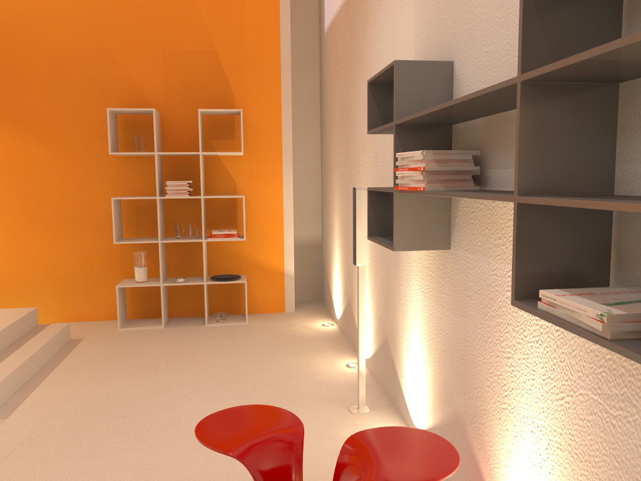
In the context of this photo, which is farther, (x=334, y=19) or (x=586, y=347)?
(x=334, y=19)

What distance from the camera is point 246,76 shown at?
5407mm

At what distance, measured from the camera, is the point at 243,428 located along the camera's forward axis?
80.9 inches

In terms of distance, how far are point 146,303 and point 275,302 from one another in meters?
1.27

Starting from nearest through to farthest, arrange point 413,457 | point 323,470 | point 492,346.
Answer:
point 413,457, point 492,346, point 323,470

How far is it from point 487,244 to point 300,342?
2.86 m

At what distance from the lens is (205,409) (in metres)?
3.32

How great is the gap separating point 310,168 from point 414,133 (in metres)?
3.83

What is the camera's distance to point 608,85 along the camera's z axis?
1.31 metres

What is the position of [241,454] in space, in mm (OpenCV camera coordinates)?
(-268, 729, 1894)

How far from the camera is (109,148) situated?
16.1ft

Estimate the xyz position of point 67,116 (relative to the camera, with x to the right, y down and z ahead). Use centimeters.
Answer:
(-237, -117, 521)

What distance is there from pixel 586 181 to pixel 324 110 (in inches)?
178

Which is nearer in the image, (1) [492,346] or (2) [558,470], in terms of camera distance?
(2) [558,470]

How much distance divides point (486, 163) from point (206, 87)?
3.93 m

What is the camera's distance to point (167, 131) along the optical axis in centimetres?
535

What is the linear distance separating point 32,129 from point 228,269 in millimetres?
2237

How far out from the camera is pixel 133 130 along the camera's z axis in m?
5.30

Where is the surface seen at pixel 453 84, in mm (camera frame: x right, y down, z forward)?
(554, -651, 2312)

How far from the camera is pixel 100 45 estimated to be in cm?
518

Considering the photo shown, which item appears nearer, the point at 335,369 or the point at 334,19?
the point at 335,369

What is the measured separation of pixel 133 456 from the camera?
2.77 m

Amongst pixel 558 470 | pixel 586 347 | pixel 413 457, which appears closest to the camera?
pixel 586 347
